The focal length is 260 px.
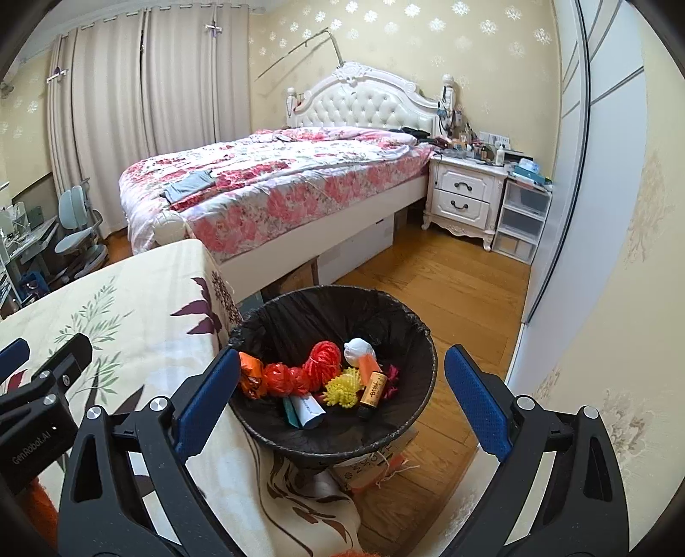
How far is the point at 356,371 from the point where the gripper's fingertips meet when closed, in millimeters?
283

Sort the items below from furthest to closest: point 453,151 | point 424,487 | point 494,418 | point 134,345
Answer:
point 453,151 → point 424,487 → point 134,345 → point 494,418

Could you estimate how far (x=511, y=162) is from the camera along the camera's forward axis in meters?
1.444

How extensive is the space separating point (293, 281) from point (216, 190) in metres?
0.514

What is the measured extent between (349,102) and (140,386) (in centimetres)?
257.2

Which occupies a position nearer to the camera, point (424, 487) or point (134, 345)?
point (134, 345)

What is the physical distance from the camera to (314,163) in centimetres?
98.2

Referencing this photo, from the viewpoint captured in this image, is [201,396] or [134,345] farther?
[134,345]

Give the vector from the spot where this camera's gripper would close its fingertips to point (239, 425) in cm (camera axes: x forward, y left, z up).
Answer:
(7.2, 9.7, -10.1)

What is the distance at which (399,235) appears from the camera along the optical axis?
1789 millimetres

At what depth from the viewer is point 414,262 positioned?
1510mm

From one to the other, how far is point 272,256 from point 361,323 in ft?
1.946

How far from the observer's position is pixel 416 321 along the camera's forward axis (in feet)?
1.145

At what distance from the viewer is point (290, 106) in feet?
8.341

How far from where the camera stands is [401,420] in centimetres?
24.5

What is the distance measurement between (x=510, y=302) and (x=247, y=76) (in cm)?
357.9

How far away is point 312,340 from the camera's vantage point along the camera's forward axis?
16.22 inches

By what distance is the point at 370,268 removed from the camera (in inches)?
57.91

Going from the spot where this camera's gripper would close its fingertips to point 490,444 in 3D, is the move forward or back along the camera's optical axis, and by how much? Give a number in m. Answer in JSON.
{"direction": "back", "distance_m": 0.068}

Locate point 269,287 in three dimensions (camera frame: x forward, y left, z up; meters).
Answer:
(1.048, 0.302, -0.044)

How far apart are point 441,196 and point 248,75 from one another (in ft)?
9.295

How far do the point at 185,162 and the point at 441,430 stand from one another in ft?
6.518

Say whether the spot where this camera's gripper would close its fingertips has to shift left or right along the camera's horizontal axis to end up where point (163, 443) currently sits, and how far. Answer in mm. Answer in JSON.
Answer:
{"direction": "left", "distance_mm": 48}

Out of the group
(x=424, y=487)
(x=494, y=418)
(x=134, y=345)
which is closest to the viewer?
(x=494, y=418)

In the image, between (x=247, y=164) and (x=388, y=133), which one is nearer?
(x=247, y=164)

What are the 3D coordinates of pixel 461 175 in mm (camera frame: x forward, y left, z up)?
(1483, -754, 647)

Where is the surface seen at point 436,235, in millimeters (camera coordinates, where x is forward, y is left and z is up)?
(1794, -665, 293)
